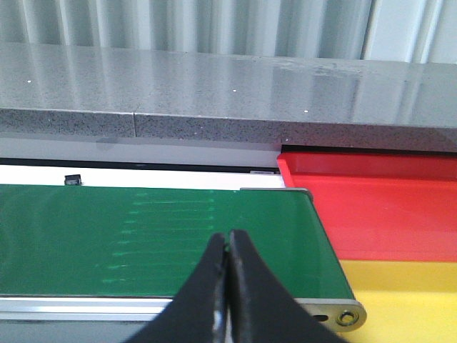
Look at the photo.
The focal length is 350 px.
The red tray at pixel 386,206 closer than 50 cm to the fingertips?
Options: No | Yes
Answer: Yes
How far do you have to raise or lower the gripper, in its own frame, to point straight at the yellow tray at pixel 408,298?
Options: up 17 cm | down 17 cm
Answer: down 17 cm
How should I move, left or right, to get my gripper in line with the yellow tray at pixel 408,298?
Options: right | left
Answer: right
How far into the scene is the yellow tray at pixel 408,298, counting from the camera?
Options: 34 cm | 55 cm
Answer: 34 cm
